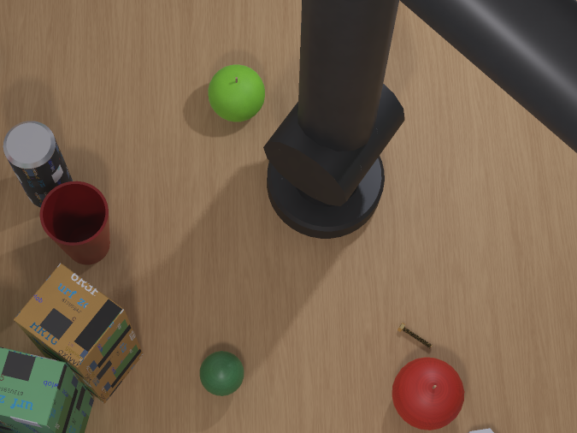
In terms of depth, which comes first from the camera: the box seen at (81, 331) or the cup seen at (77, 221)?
The box is closer.
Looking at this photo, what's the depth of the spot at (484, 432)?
The spot at (484, 432) sits about 1163 mm away.
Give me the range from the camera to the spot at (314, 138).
Approximately 1060 mm.
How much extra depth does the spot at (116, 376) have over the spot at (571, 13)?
Around 417 mm deeper.
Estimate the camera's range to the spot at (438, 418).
1128 mm, roughly.
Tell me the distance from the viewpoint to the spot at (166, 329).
About 1206 mm.
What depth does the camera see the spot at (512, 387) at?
Depth: 1201 mm.
